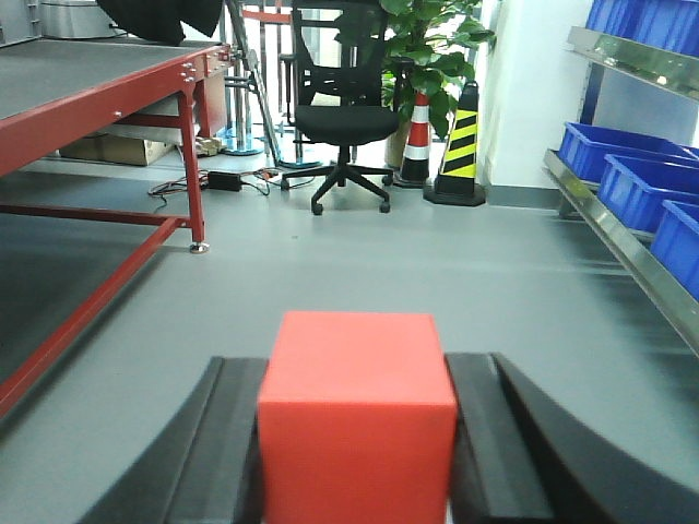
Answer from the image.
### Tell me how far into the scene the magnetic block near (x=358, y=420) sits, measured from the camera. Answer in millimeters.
86 mm

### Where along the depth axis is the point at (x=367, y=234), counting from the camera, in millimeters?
2498 mm

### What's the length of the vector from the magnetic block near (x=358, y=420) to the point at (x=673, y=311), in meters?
1.582 m

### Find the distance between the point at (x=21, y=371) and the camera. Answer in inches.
54.4 in

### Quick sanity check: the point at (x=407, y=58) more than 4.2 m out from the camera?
no

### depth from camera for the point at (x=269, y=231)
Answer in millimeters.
2486 mm

